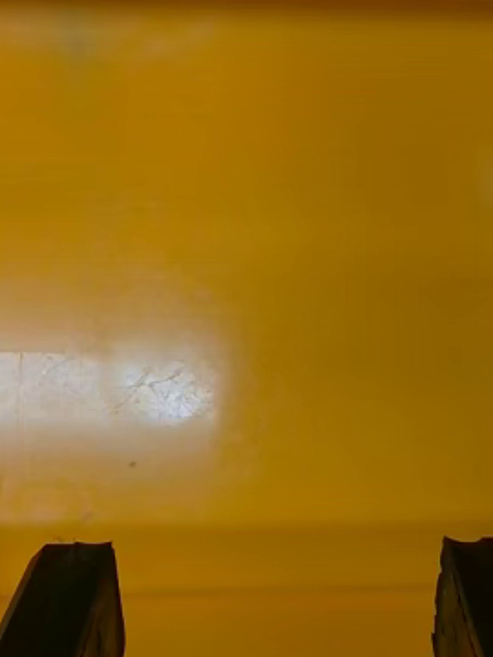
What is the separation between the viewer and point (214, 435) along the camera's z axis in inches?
11.68

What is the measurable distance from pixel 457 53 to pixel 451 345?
0.11 meters

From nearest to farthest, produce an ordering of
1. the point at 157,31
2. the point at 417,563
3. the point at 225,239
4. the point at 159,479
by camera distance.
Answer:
the point at 157,31, the point at 225,239, the point at 159,479, the point at 417,563

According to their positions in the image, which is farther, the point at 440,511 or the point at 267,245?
the point at 440,511

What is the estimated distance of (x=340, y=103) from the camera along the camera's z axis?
224mm

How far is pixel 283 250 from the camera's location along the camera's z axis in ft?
0.83

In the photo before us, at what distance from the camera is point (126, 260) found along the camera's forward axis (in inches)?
10.03

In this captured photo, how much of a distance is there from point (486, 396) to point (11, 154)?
200 millimetres

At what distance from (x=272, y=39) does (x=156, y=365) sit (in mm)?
129

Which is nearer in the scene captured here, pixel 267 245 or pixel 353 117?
pixel 353 117

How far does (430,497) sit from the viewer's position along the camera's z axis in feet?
1.04

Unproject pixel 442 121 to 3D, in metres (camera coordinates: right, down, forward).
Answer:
(0.065, -0.068, 0.227)

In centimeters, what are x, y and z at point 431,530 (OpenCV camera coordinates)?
(8.2, 8.8, 32.6)

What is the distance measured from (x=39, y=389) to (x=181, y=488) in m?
0.07

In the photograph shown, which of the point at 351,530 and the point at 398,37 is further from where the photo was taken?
the point at 351,530

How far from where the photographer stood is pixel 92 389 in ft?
0.93

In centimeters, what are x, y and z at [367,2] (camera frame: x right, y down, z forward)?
(3.7, -9.9, 20.7)

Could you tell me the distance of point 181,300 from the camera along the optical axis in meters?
0.26

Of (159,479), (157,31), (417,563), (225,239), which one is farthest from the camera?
(417,563)

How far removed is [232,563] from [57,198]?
7.19 inches

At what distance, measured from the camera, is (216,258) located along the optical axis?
0.835ft

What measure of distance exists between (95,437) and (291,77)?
0.531 ft

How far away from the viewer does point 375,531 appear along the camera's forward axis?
326 mm
